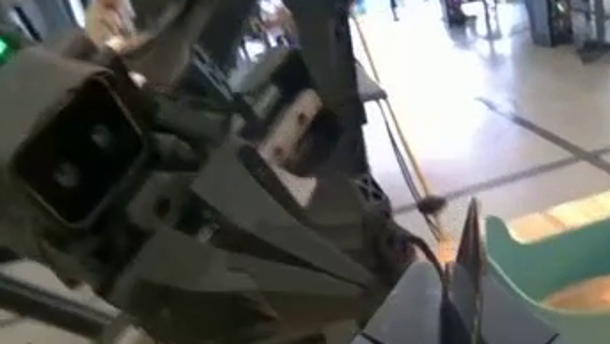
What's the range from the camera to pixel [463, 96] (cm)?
430.6 cm
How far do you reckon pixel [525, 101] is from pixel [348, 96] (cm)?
366.6 cm
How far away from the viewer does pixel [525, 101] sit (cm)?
382.0 cm
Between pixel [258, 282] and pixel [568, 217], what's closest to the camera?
pixel [258, 282]
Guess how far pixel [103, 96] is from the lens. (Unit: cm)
21.3 cm
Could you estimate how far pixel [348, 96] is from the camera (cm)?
50.0 cm
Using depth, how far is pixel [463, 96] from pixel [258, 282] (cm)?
434.0 cm
